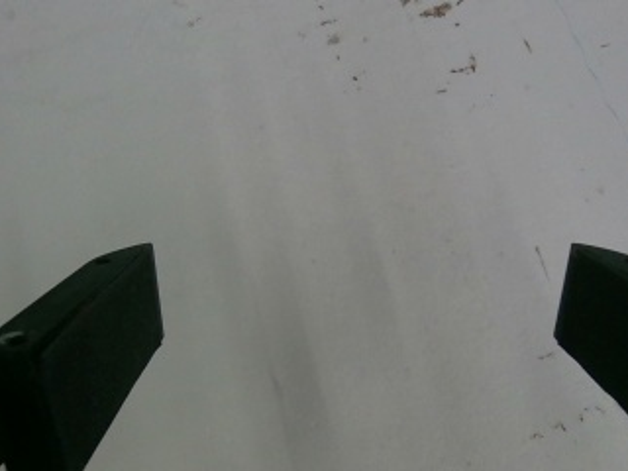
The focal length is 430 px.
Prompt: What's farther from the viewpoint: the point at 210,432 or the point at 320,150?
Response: point at 320,150

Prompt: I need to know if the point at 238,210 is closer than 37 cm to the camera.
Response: yep

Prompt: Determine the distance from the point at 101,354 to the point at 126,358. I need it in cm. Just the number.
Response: 0.9

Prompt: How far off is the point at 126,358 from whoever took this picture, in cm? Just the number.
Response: 8.0

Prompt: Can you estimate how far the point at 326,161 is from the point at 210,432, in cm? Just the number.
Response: 12.2

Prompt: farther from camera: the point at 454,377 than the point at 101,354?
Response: yep

